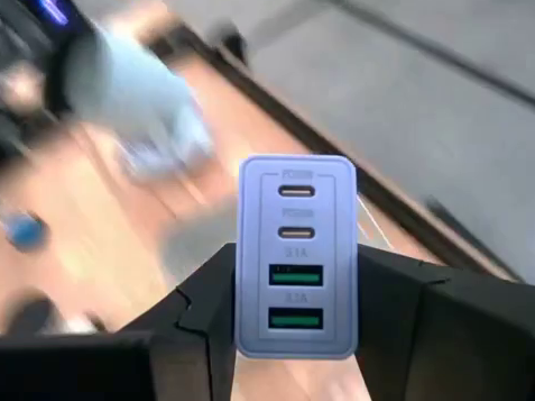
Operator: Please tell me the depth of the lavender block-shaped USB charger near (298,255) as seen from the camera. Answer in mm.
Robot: 82 millimeters from the camera.
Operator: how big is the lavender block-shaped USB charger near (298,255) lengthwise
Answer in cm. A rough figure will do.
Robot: 4 centimeters or so.
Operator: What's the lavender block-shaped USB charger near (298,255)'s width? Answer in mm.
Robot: Probably around 29 millimeters.
